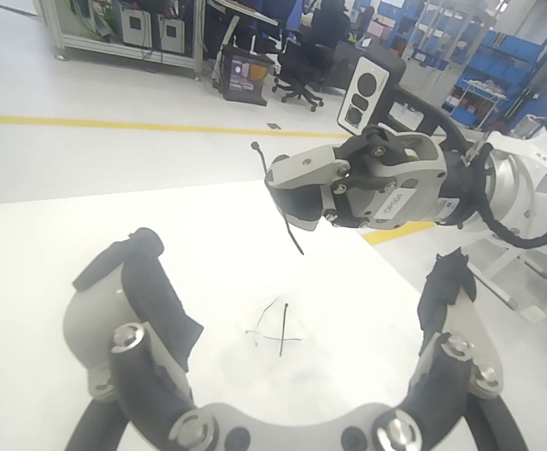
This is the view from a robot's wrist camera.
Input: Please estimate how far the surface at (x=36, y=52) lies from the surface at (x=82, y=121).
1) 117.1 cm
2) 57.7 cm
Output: 1)
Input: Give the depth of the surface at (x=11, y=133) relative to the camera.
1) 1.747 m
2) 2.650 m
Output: 1)
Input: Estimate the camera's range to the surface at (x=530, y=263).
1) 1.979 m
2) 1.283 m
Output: 1)
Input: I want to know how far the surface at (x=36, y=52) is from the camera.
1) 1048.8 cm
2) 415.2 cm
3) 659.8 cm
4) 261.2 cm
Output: 4)
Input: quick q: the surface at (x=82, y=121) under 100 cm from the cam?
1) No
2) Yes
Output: 1)
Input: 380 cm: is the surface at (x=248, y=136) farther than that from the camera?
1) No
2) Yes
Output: 1)
